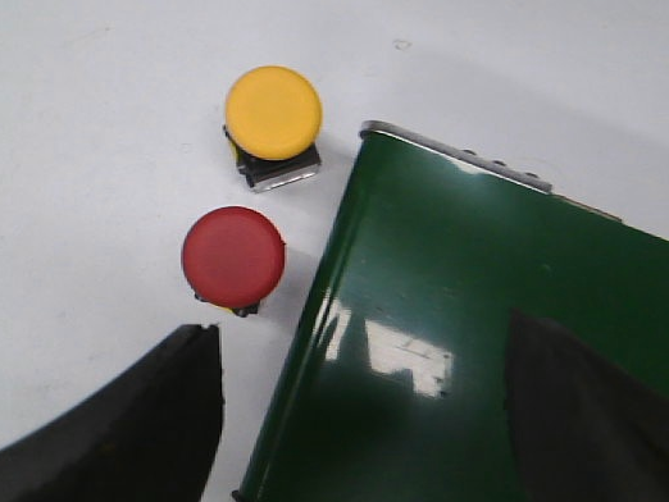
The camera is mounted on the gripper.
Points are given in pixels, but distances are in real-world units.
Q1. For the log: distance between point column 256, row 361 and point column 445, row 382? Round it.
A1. around 10 centimeters

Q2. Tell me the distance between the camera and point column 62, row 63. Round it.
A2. around 32 centimeters

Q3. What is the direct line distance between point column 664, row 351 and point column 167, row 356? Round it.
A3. around 22 centimeters

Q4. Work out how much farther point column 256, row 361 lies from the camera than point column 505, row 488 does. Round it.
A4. around 7 centimeters

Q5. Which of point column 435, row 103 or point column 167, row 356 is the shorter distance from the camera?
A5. point column 167, row 356

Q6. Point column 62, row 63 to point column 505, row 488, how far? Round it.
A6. around 29 centimeters

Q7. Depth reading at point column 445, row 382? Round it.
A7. around 25 centimeters

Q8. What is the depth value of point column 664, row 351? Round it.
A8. around 26 centimeters

